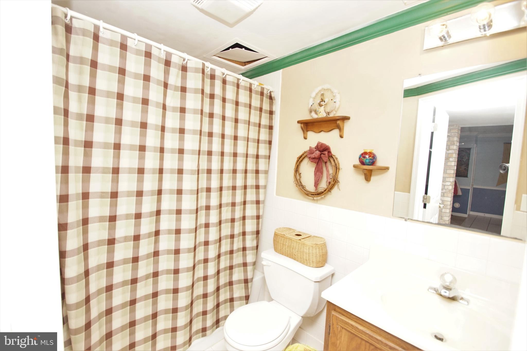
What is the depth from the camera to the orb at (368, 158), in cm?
132.1
